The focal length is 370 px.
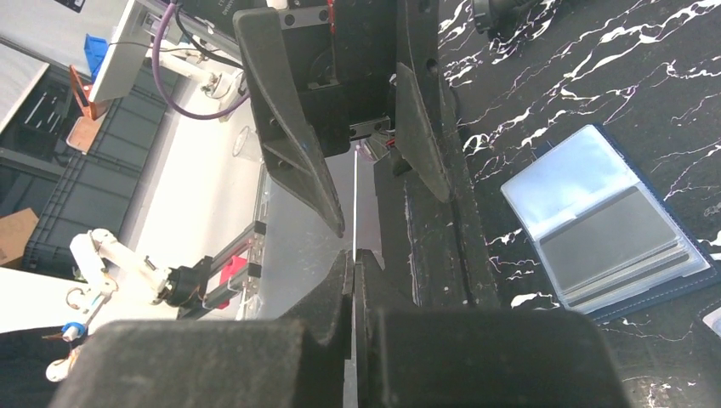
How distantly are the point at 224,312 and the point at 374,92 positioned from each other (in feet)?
2.702

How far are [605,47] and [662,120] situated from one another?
105 millimetres

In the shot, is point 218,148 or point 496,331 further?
point 218,148

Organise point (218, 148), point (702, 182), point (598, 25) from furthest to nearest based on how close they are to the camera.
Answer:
point (218, 148) → point (598, 25) → point (702, 182)

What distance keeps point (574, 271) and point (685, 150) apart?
0.405 ft

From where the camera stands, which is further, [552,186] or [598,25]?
[598,25]

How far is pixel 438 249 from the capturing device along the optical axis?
0.441 m

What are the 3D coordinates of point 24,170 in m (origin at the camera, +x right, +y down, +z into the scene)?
(-2.011, -0.223, 2.176)

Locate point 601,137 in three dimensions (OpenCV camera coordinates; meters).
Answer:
(0.200, -0.059, 0.304)

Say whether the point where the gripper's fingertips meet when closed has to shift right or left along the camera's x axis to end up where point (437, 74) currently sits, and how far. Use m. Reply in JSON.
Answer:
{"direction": "right", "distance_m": 0.047}

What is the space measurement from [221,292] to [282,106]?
2.690 ft

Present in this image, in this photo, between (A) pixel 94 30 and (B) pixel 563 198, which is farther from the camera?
(A) pixel 94 30

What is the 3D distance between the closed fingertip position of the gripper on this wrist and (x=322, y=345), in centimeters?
10.6

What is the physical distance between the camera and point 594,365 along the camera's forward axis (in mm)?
31

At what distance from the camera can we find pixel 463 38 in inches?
21.18

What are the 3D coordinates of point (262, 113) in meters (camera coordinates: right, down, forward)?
(-0.057, -0.055, 0.213)

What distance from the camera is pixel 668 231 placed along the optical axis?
10.03 inches

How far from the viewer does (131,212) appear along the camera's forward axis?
7.004 feet

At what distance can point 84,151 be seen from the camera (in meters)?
2.104

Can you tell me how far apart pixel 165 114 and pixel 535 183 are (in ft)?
9.022

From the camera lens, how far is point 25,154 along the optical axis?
7.252 feet

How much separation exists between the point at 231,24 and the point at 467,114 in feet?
1.049

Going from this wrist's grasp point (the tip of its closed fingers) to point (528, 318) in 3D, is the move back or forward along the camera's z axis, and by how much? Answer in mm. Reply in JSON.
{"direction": "back", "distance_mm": 115}

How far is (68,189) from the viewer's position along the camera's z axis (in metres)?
1.964

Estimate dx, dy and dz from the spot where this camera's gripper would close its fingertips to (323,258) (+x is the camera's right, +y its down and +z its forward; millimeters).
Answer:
(-62, 68, 480)

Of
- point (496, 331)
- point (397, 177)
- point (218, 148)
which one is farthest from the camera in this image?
point (218, 148)

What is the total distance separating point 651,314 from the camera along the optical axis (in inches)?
10.27
